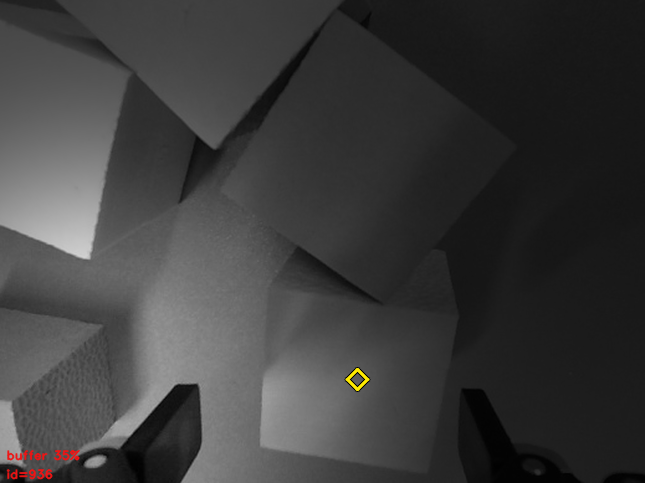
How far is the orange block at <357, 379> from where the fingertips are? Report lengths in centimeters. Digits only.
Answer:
2.0
